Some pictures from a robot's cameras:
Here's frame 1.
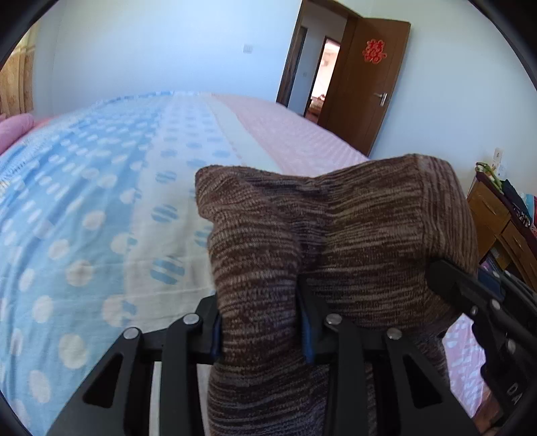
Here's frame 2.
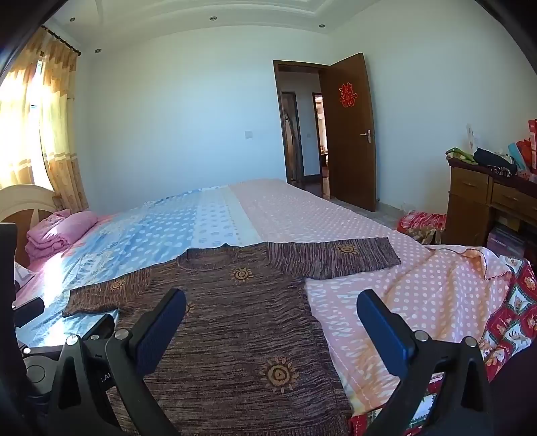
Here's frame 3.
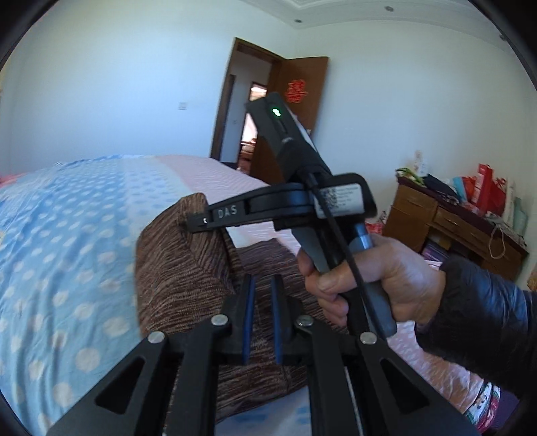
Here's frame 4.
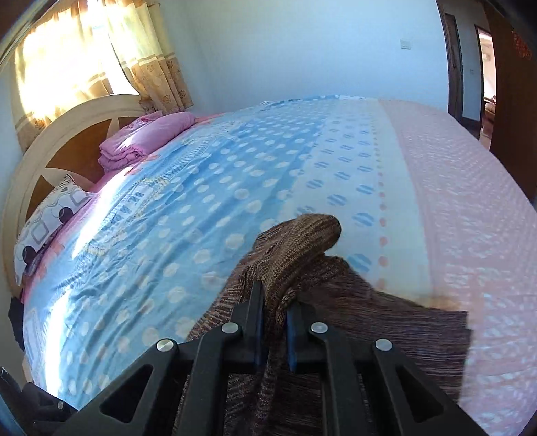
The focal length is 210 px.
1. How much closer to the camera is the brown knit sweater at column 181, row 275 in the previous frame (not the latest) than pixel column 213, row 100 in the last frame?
1946 millimetres.
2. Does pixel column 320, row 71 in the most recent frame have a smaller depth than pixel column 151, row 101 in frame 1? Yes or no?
No.
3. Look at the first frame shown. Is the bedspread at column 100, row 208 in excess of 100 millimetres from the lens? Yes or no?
Yes.
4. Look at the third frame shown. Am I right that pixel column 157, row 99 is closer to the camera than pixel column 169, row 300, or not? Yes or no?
No.
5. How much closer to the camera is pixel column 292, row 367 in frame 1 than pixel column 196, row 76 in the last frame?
1720 millimetres.
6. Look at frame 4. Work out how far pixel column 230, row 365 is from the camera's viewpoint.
59 millimetres.
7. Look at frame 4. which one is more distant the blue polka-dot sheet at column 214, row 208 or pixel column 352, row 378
The blue polka-dot sheet at column 214, row 208.
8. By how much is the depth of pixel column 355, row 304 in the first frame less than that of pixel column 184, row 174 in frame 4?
465 millimetres.
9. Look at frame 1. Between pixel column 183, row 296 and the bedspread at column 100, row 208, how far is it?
155 millimetres.
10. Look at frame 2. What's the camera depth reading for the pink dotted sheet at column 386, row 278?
375 millimetres.
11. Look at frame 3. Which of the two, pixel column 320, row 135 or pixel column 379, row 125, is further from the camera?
Pixel column 320, row 135.
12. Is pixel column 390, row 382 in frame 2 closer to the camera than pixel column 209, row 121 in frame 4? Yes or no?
Yes.
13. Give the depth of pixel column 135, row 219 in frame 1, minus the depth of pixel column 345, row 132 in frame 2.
-2201 millimetres.
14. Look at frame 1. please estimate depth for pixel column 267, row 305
78 millimetres.
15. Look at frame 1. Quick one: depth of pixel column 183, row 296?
143 millimetres.
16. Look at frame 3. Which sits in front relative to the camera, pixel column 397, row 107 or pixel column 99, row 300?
Pixel column 99, row 300.
